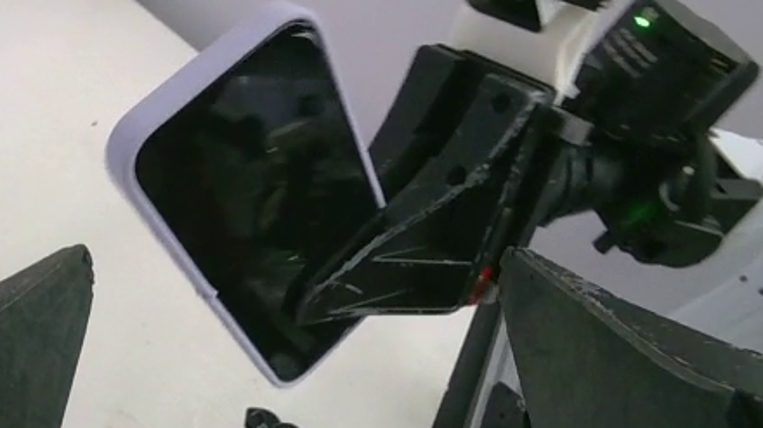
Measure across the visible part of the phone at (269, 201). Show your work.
True span ≈ 7.4 cm
Edge pixels: (182, 267), (358, 135)
Span in the image = √((358 − 182)² + (267 − 135)²) = 220 px
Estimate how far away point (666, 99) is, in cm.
29.6
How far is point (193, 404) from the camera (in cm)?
55.5
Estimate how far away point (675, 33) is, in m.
0.28
